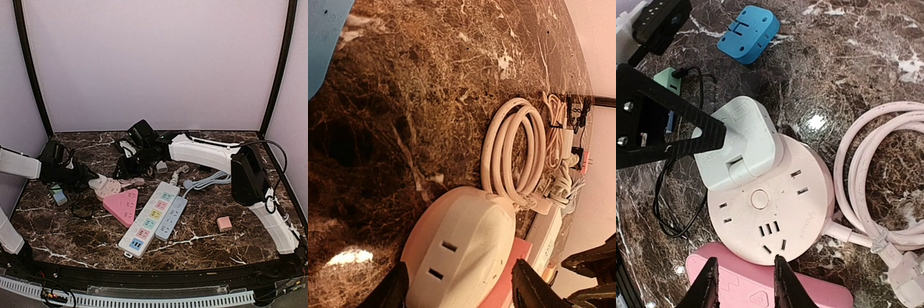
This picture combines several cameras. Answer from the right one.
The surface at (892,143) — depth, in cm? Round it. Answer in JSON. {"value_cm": 15}
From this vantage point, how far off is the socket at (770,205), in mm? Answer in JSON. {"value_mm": 153}
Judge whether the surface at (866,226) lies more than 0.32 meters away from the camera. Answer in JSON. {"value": false}
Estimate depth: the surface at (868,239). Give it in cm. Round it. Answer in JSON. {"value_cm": 13}
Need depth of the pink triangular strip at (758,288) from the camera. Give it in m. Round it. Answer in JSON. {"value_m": 0.13}
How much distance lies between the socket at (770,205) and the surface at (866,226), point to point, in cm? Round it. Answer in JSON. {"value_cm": 7}
